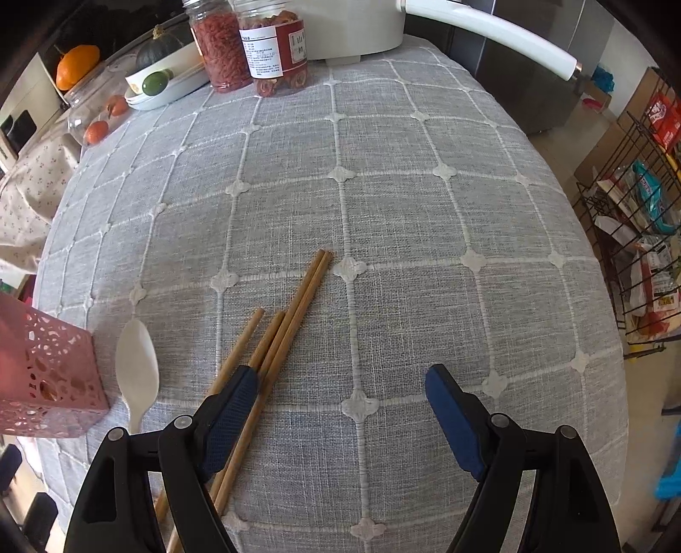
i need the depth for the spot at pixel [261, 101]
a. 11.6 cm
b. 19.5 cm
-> b
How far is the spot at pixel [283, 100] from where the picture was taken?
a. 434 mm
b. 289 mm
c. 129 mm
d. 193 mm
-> d
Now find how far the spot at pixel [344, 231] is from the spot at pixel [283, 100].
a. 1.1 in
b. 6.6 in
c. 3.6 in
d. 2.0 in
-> b
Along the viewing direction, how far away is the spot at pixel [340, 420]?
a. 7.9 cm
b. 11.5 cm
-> b
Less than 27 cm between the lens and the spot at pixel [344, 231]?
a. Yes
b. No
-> a
